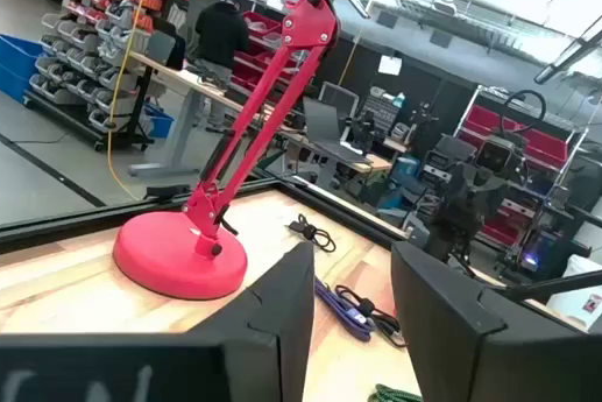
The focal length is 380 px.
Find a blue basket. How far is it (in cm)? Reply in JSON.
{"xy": [16, 53], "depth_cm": 302.1}
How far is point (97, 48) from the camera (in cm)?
275.7
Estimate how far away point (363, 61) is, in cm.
512.1
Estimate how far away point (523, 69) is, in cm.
453.4
